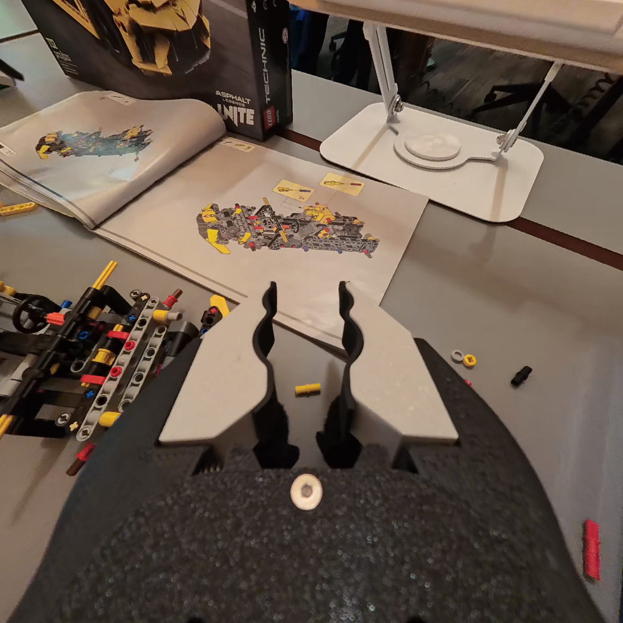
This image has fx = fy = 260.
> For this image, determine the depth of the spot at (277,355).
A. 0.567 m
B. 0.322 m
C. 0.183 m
C. 0.183 m
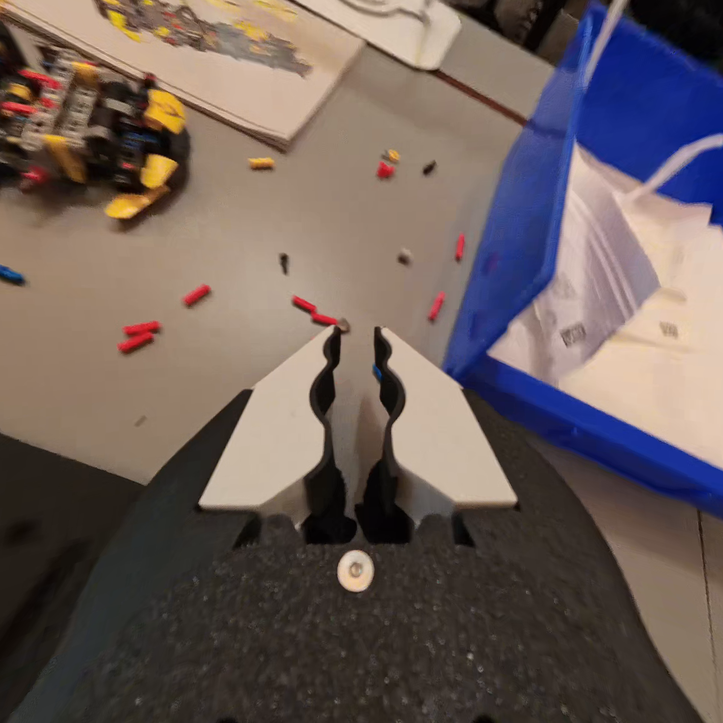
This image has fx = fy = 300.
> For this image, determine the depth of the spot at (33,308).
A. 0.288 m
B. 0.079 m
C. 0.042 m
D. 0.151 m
D. 0.151 m
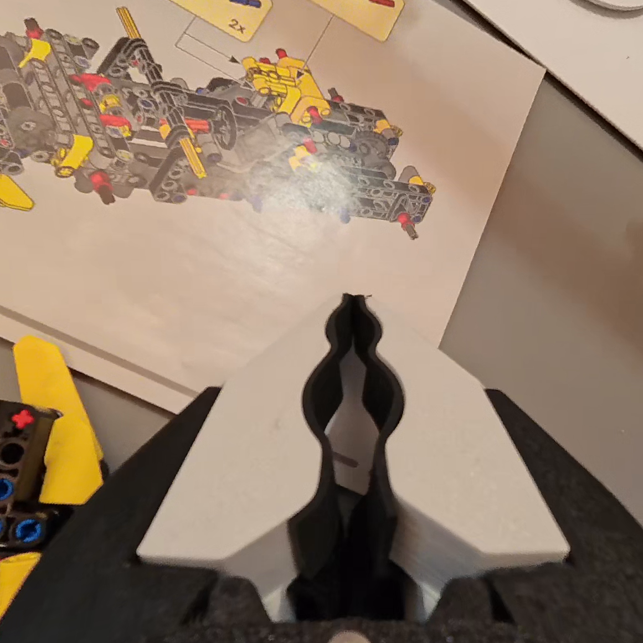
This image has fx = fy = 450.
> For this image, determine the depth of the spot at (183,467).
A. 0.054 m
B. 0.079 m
B. 0.079 m
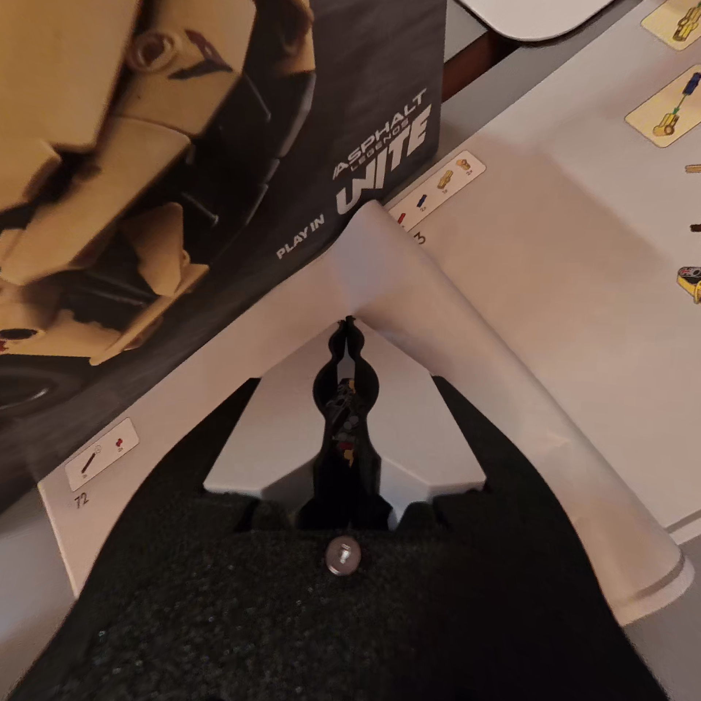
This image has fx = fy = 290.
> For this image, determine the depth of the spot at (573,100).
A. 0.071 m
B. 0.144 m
B. 0.144 m
